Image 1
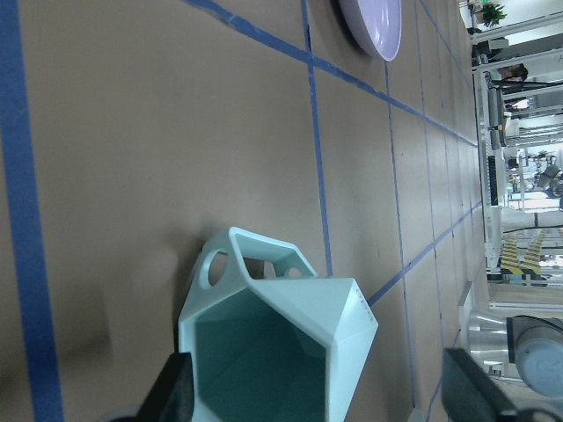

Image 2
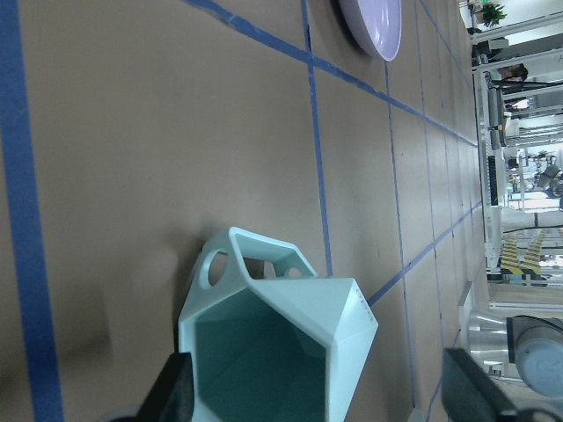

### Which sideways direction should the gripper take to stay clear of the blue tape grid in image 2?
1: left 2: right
2

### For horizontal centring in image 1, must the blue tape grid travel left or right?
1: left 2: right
2

